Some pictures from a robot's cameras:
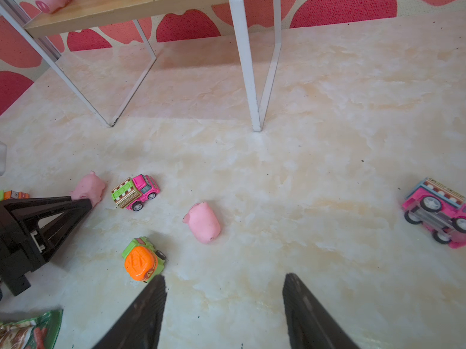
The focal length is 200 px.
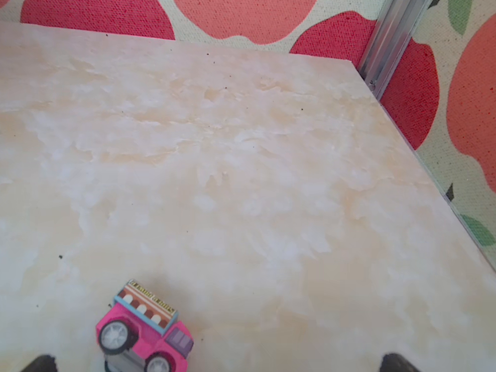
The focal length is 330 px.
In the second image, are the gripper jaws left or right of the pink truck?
Right
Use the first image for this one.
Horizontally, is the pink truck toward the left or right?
Left
